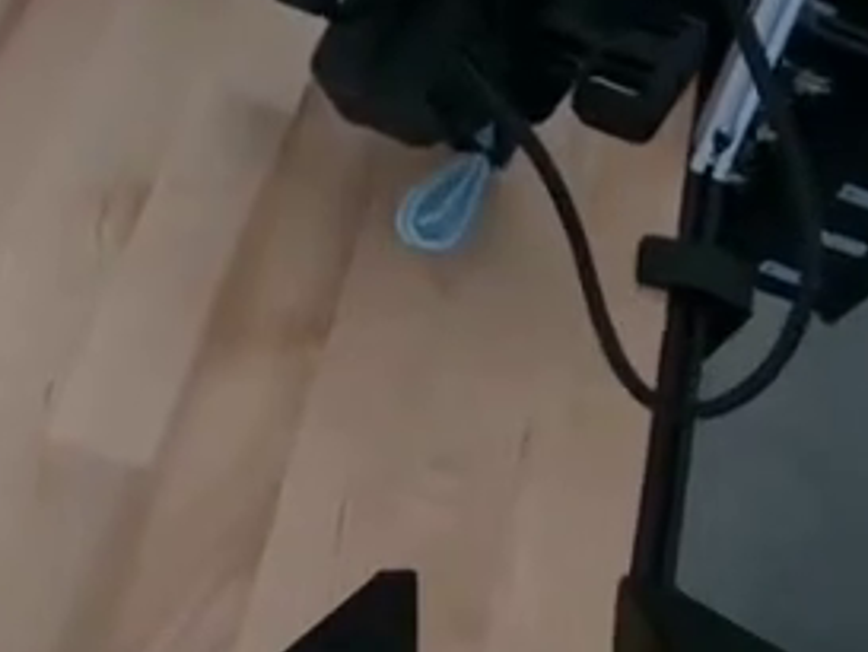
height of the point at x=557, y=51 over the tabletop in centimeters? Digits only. 9.6
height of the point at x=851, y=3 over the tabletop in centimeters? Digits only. 2.2
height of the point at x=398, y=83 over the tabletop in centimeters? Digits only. 9.9
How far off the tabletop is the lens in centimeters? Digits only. 38.4
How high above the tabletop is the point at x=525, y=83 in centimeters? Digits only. 8.4
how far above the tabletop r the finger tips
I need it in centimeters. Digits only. 28.2
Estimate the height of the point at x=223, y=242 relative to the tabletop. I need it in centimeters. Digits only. 0.0
